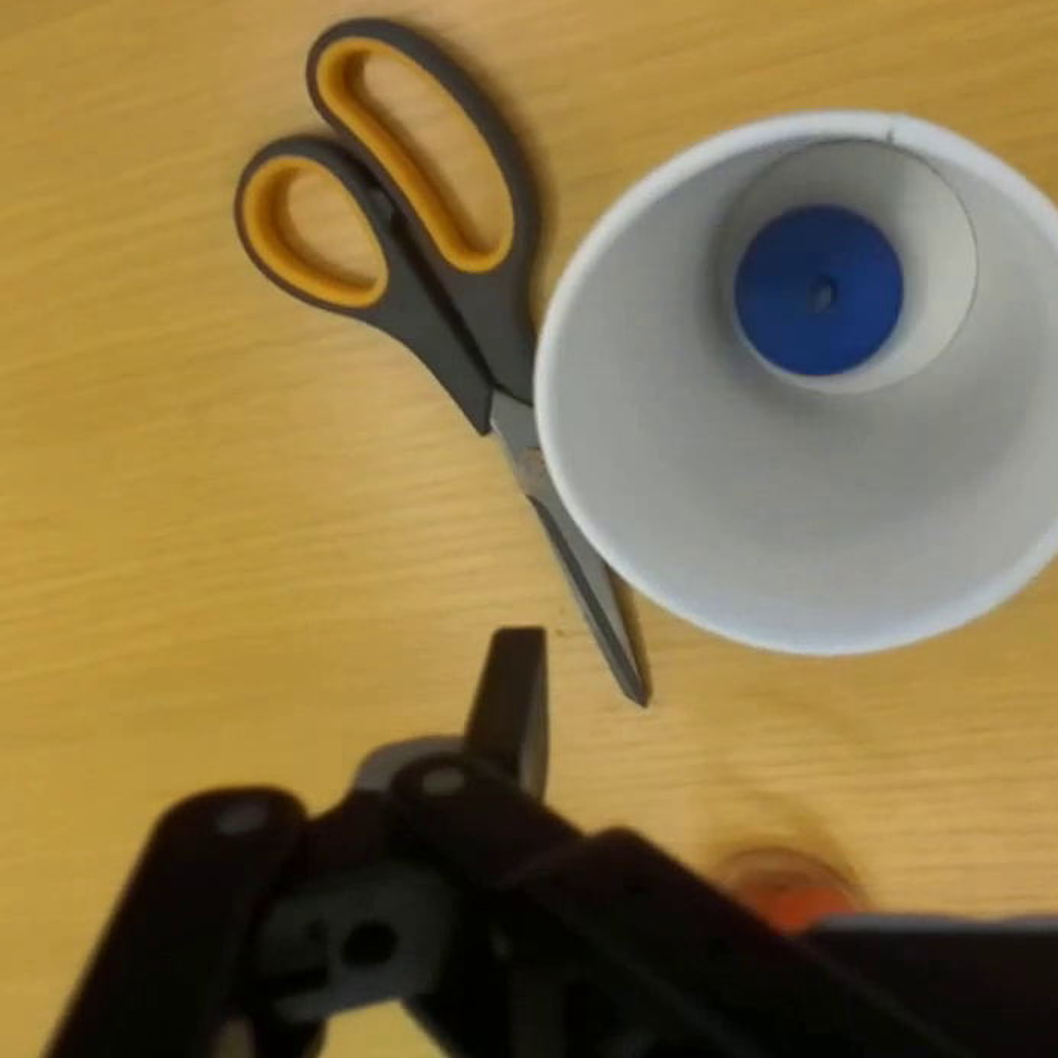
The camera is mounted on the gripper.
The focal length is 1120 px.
What gripper opening do I need for the blue disc at [793, 298] (millimetres)? Tell me briefly.
That'd be about 40 mm.
Please tell me the depth of the cup at [826, 495] as seen from the camera. Report lengths in millimetres. Tell me briefly.
I'd estimate 224 mm.
